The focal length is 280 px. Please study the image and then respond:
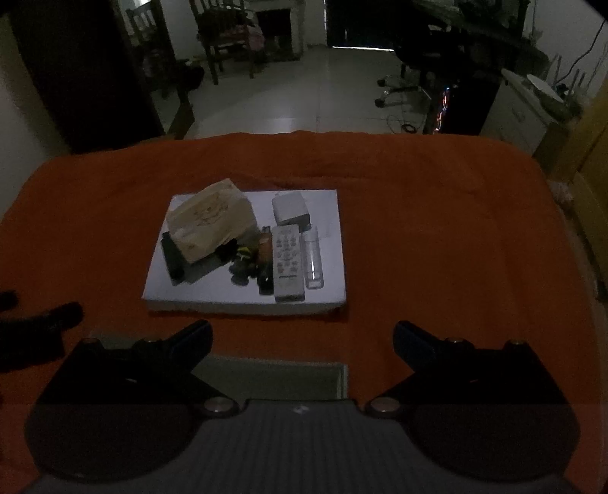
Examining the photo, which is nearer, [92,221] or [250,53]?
[92,221]

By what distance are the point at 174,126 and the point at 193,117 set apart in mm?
337

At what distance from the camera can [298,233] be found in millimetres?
487

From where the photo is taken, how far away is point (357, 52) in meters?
2.19

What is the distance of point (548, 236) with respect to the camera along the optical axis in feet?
1.69

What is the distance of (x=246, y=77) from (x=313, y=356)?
2.36m

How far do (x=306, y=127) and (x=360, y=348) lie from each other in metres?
1.43

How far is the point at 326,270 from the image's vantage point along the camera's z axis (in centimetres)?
46.5

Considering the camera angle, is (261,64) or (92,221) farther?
(261,64)

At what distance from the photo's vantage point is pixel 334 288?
447 millimetres

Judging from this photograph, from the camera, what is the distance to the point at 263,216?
0.53 metres

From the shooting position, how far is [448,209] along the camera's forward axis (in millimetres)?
559

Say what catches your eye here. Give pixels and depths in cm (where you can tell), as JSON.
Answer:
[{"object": "clear tube", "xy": [314, 260]}, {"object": "flat white lid", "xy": [213, 293], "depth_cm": 45.1}, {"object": "tan tissue pack", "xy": [213, 224], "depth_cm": 44.0}, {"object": "open white box", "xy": [274, 376]}, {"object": "white remote", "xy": [288, 262], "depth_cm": 45.6}]

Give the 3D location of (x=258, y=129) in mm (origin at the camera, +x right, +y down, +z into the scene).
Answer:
(-294, -782, 1548)

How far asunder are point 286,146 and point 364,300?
17.31 inches

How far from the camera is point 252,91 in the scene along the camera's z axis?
1830 mm

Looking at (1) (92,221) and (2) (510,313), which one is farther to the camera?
(1) (92,221)

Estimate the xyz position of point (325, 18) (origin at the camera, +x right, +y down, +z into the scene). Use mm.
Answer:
(167, -2363, 2023)
